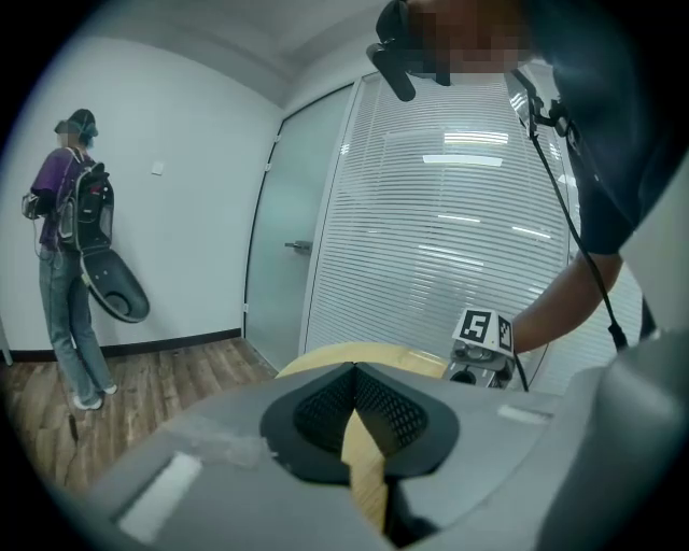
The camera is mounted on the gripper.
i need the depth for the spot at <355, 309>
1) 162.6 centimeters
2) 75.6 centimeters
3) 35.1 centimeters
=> 2
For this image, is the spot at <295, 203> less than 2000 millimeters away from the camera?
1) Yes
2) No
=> 1
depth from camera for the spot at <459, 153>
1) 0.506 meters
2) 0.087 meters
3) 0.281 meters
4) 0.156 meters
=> 1
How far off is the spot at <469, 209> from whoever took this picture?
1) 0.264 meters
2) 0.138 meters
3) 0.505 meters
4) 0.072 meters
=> 3
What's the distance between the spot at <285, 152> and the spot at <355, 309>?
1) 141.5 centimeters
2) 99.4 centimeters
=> 1
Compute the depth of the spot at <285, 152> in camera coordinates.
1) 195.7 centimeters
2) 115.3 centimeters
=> 2
